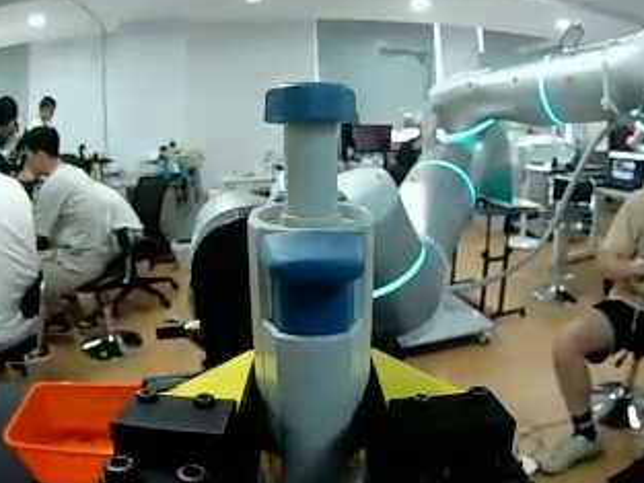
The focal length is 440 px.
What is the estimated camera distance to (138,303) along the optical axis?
293.9cm

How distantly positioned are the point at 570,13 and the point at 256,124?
13.555ft

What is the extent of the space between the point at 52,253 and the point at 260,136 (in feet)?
11.58

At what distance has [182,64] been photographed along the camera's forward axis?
469.1cm

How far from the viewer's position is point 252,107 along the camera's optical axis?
198.36 inches

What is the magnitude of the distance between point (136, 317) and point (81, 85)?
11.329 feet

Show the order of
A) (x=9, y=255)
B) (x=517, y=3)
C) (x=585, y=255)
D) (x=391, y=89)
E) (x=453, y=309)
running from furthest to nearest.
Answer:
(x=391, y=89) → (x=517, y=3) → (x=585, y=255) → (x=453, y=309) → (x=9, y=255)

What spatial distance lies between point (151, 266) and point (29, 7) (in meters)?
2.75

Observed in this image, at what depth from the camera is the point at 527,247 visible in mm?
3947

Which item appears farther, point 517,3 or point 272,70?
point 272,70

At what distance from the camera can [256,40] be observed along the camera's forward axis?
4.84 m

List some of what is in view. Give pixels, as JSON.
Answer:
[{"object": "pipette", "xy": [309, 397]}]

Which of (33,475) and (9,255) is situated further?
(9,255)

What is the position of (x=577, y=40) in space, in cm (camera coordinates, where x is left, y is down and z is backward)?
(-267.8, -199.5, -360.8)

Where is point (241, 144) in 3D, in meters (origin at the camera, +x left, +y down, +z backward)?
(0.967, -1.156, -5.114)

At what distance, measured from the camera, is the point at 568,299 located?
9.078 feet

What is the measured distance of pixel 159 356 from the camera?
2259mm

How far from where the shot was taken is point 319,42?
16.730ft
